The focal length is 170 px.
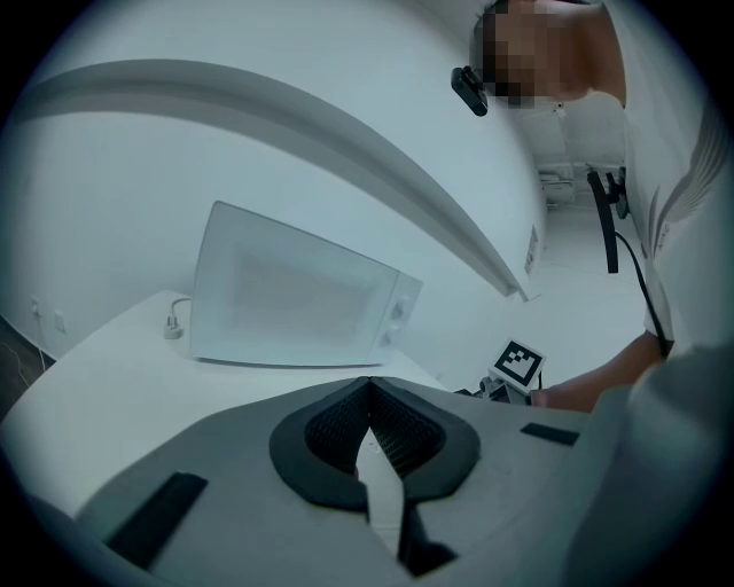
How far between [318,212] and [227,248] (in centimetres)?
51.3

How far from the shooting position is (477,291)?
1.378 metres

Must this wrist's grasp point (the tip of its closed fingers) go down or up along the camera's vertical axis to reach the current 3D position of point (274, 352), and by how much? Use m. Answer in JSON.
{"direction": "down", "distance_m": 0.057}

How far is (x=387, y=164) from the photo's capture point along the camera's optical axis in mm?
684

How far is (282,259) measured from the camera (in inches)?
9.70

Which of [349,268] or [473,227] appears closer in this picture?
[349,268]

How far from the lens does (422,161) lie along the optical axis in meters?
0.619

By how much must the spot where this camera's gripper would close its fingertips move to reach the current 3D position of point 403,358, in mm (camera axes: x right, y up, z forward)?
(113, -182, 472)

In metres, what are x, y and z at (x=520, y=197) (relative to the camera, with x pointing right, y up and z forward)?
(1.422, 0.889, 1.195)

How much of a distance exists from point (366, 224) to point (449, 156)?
551 mm

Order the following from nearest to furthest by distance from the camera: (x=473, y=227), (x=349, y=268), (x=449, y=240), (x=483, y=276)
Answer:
(x=349, y=268) → (x=473, y=227) → (x=449, y=240) → (x=483, y=276)

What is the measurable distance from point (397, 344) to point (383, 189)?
695 mm

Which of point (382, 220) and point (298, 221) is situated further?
point (382, 220)

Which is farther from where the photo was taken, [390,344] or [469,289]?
[469,289]

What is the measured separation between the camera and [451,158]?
0.692 m

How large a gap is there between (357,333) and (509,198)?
161.9 cm

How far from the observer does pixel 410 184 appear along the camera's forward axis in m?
0.782

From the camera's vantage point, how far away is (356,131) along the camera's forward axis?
516 mm

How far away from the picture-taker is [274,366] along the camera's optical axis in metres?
0.308

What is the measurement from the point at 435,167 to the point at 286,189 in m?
0.646

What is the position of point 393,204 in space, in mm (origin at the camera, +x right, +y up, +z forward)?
(124, 432, 796)

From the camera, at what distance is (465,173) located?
76.1cm

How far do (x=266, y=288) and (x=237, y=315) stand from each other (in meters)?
0.064

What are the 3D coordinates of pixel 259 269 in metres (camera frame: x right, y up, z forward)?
(-0.162, 0.033, 0.231)

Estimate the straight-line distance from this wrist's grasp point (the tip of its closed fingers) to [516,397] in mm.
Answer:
188

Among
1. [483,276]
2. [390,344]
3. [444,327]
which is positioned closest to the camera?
[390,344]

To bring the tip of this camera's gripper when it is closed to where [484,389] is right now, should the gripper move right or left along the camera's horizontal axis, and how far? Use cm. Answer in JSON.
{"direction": "right", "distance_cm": 17.1}
